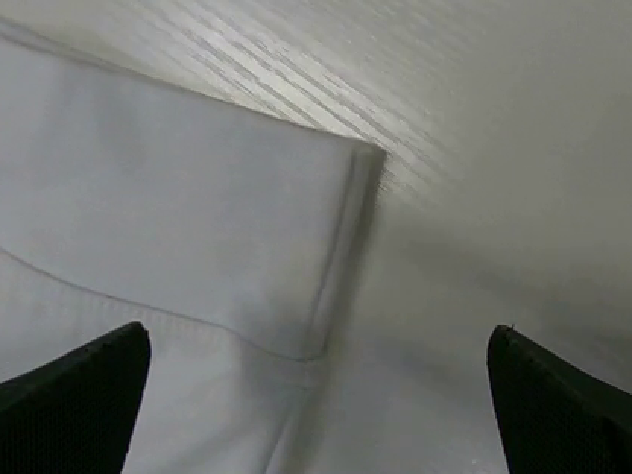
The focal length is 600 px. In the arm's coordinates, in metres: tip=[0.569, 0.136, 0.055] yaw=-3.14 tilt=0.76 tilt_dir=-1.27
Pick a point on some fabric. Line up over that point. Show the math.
Fabric: at (41, 199)
Spot straight below the gripper: (346, 311)
Offset right in the image ≈ -0.106 m
Offset up in the image ≈ 0.031 m
Image right, in the arm's axes = (cos(yaw), sin(yaw)) = (cos(-3.14), sin(-3.14)) = (-1.000, -0.002)
Image up, in the arm's axes = (-sin(yaw), cos(yaw)) = (0.002, -1.000)
Move = offset right × image right + offset up × image up = -0.106 × (-1.000, -0.002) + 0.031 × (0.002, -1.000) = (0.106, -0.031) m
Target = tip + move = (0.569, 0.136) + (0.106, -0.031) = (0.675, 0.105) m
Distance to move = √(0.106² + (-0.031)²) = 0.110 m
Lined up to begin with (within 0.02 m)? 0.110 ≥ 0.02, so no
